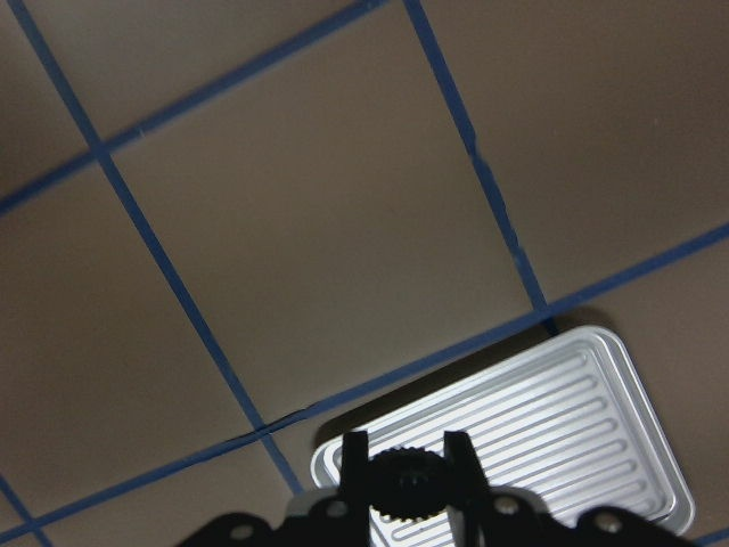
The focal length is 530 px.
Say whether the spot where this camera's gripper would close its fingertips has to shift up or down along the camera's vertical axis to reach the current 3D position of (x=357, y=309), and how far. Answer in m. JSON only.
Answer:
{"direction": "up", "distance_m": 0.029}

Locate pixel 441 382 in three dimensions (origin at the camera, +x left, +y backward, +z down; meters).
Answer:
(-0.061, -0.431, 0.088)

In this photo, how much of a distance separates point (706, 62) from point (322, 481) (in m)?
0.42

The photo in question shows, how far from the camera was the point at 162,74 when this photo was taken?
0.38 metres

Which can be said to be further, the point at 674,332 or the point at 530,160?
the point at 674,332

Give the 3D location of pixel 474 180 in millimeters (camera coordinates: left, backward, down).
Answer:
(-78, -385, -68)

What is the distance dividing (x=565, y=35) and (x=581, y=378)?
0.834 feet

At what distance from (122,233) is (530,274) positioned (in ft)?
1.04

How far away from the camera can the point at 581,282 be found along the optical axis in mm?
400

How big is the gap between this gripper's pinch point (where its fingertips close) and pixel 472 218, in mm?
261

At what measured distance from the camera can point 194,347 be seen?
1.442ft

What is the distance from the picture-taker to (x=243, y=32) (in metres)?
0.37

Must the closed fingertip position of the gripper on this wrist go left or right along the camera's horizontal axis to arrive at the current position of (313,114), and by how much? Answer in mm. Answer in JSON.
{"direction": "left", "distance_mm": 50}

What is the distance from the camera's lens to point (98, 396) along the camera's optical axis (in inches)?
18.10

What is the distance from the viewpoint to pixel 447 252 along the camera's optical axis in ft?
1.32

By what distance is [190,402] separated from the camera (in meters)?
0.46

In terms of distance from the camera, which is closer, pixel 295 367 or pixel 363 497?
pixel 363 497

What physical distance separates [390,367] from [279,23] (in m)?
0.27

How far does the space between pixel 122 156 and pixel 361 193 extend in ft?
0.60

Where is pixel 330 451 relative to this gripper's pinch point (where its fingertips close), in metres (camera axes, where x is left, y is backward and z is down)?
(0.042, -0.287, 0.093)

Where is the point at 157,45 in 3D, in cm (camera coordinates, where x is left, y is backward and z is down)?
(14.9, -37.6, -16.3)

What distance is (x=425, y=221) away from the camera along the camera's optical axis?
15.60 inches

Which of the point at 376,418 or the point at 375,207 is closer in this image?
the point at 375,207

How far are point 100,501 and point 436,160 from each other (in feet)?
1.42

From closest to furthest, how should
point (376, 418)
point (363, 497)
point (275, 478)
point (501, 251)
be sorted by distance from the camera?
point (363, 497)
point (501, 251)
point (376, 418)
point (275, 478)

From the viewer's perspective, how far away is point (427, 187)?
389 mm

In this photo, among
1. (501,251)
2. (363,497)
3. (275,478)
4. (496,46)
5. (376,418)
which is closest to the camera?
(363,497)
